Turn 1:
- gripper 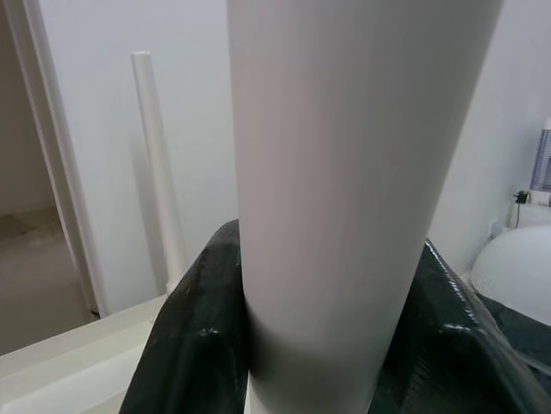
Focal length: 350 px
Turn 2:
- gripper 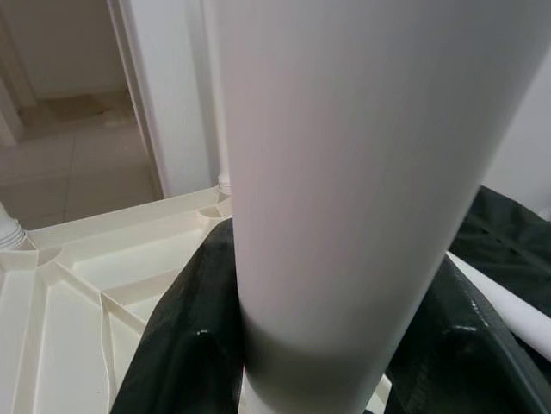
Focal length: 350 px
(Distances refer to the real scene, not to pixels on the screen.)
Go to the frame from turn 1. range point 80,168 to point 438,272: 0.56 meters.
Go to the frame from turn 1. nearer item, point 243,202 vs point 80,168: Point 243,202.
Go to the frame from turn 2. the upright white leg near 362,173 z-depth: 0.05 meters.
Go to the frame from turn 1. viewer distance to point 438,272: 0.06 meters.
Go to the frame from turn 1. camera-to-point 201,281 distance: 0.06 meters.
